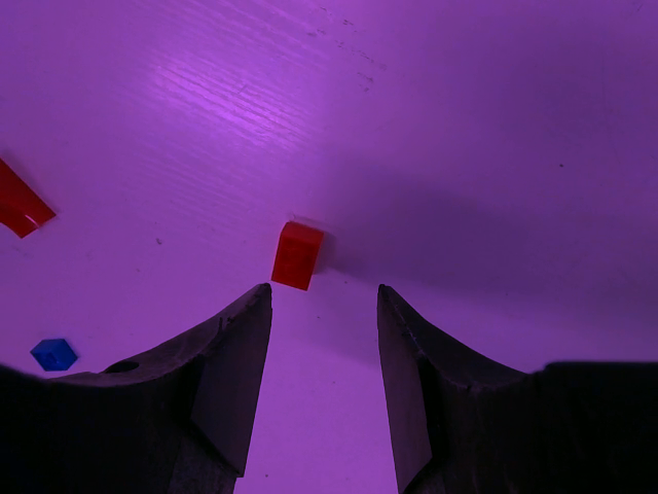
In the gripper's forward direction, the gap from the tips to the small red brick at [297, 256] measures 1.8cm.
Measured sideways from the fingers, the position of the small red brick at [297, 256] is 1.1cm left.
